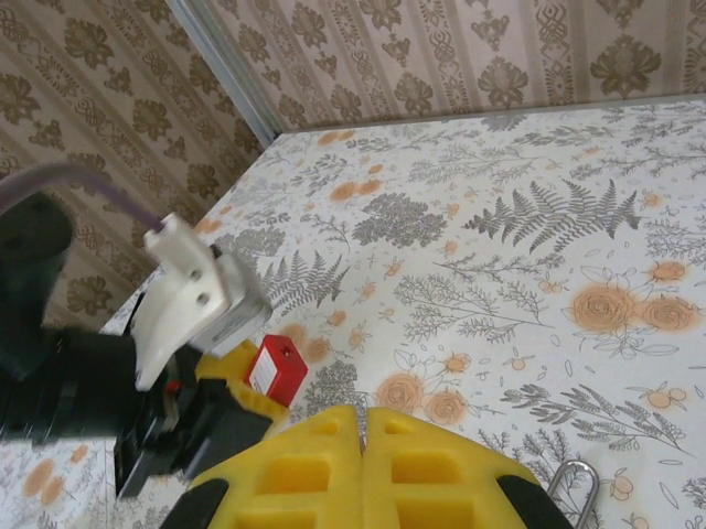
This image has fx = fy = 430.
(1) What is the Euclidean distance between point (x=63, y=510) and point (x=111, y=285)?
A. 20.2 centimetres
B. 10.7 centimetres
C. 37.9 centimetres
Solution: C.
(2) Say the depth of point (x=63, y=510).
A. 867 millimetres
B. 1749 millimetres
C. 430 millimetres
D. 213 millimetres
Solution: C.
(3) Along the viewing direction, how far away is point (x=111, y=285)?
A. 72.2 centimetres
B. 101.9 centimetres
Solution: A.
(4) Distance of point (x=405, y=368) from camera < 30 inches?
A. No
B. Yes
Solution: B.
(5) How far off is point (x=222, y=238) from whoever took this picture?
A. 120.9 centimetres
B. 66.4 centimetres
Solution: B.
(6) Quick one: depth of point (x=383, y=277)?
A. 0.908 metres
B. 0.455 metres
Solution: B.
